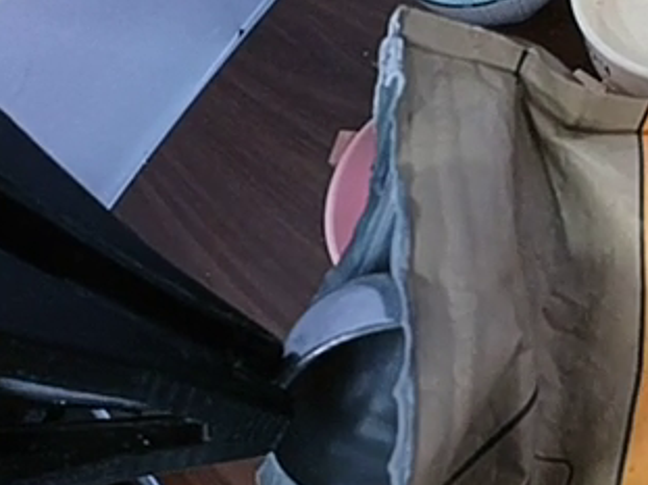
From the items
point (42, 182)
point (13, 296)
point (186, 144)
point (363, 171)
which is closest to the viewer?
point (13, 296)

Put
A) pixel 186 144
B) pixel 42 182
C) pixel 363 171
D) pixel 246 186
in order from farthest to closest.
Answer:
pixel 186 144 → pixel 246 186 → pixel 363 171 → pixel 42 182

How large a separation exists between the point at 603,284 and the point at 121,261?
82 mm

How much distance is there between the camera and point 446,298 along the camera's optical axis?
0.094m

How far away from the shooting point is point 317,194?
1.420 feet

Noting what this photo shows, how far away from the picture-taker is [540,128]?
0.131 metres

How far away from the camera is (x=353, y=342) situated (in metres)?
0.127

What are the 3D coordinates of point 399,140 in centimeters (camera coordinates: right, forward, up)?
(1.2, 11.5, 1.7)

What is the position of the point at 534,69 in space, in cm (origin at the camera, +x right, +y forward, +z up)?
(4.3, 13.7, 3.5)

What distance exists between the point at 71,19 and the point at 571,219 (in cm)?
45.7

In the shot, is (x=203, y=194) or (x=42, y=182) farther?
(x=203, y=194)

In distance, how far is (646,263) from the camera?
10.6 cm

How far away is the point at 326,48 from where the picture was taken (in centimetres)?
47.7

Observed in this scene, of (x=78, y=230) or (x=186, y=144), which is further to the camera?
(x=186, y=144)

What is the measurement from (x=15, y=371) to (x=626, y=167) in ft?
0.349

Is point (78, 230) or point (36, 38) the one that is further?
point (36, 38)

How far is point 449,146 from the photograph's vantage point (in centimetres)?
11.5

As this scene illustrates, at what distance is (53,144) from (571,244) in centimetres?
47.8

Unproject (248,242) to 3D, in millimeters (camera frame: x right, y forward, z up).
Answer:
(-47, 446, 0)

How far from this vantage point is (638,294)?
0.105m

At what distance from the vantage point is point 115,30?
503 mm

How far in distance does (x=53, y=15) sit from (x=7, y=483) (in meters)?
0.435

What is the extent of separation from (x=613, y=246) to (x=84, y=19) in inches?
18.38
